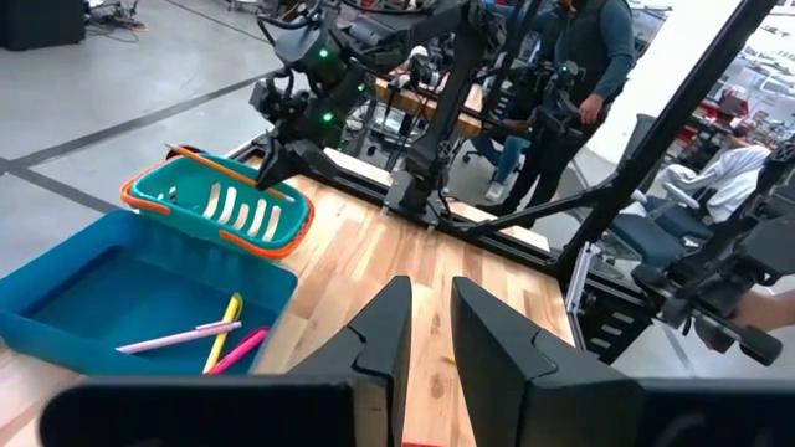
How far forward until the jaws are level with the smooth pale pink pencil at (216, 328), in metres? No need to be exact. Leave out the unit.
0.31
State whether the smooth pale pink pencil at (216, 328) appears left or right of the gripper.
left
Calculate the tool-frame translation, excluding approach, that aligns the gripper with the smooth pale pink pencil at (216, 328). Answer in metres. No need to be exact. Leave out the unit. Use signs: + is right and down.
[-0.23, 0.22]
